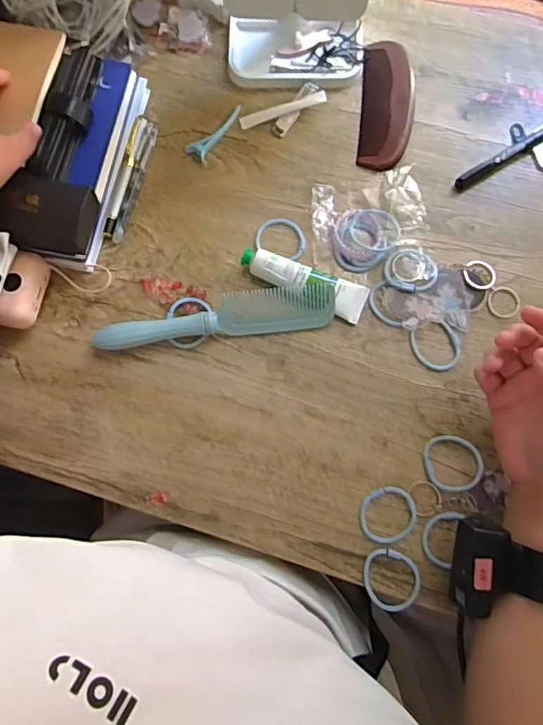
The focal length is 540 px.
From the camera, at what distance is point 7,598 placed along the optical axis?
0.236 meters

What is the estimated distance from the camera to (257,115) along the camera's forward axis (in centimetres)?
55.8

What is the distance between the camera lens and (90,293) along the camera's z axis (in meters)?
0.516

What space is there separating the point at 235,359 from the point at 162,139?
0.810ft

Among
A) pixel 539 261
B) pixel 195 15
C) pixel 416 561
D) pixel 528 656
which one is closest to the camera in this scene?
pixel 528 656

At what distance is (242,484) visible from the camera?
0.473 metres

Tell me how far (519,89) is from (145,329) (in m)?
0.460

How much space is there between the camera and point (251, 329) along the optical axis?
494mm

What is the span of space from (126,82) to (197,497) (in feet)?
1.332

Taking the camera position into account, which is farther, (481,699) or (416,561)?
(416,561)

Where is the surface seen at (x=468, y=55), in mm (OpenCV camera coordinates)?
(209, -325, 571)

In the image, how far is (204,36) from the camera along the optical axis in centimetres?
57.6

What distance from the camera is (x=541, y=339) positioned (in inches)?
16.34

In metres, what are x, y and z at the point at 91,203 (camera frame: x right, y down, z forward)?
(-0.159, -0.140, 0.473)

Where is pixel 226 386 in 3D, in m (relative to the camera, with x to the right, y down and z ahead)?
(-0.042, 0.022, 0.494)

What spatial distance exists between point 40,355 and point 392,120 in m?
0.415

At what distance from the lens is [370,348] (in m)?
0.500

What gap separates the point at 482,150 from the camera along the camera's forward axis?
542 mm

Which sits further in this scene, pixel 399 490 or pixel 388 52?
pixel 388 52

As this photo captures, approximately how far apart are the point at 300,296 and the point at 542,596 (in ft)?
0.991

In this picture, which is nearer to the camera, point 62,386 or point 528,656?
point 528,656

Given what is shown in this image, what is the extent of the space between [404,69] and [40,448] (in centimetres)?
51.8

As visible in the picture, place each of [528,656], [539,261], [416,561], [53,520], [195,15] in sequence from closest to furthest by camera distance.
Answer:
[528,656]
[416,561]
[539,261]
[195,15]
[53,520]
